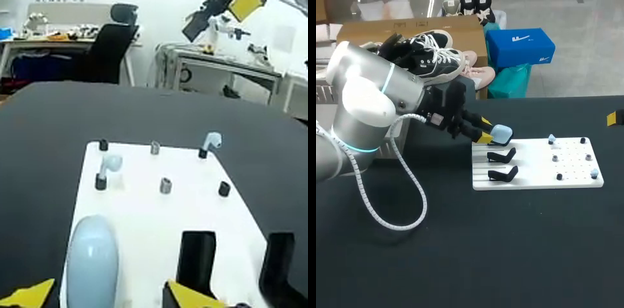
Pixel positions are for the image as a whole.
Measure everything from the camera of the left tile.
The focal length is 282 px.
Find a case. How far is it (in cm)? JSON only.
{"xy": [92, 268], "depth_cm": 11.1}
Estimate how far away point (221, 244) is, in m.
0.20
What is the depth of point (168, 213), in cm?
23.3
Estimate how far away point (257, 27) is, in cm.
247.7
